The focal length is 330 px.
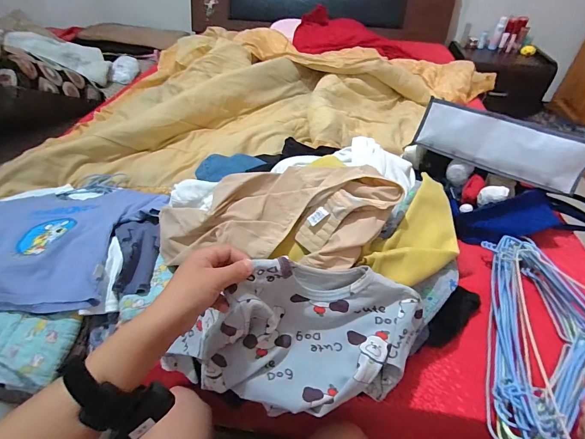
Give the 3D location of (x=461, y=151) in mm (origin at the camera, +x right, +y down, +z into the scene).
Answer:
(405, -164, 815)

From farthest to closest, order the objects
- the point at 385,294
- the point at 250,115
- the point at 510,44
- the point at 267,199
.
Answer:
the point at 510,44
the point at 250,115
the point at 267,199
the point at 385,294

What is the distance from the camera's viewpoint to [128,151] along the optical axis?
0.980 meters

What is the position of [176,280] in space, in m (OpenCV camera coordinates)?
(-0.124, 0.065, 0.347)

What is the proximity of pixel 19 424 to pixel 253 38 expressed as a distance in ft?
5.964

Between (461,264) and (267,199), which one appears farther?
(461,264)

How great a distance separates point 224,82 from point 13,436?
109.2 centimetres

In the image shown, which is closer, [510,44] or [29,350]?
[29,350]

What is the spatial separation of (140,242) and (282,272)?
298 mm

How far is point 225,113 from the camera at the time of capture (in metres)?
1.157

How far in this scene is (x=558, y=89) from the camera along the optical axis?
2.168 metres

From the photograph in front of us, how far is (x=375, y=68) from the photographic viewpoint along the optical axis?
4.058 feet

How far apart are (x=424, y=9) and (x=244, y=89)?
161.9cm

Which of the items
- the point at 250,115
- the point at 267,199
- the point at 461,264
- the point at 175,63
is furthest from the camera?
the point at 175,63

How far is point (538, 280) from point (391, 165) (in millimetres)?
410

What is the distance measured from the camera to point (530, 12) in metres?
2.048

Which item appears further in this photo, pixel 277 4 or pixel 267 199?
pixel 277 4

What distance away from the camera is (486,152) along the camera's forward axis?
79.0cm

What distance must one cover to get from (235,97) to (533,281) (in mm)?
1023

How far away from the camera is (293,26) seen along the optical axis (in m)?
1.891

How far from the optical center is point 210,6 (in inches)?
83.98

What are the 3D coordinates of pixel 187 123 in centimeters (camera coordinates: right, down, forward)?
(-34.4, -31.4, 106.8)

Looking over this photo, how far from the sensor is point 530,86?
1988 millimetres
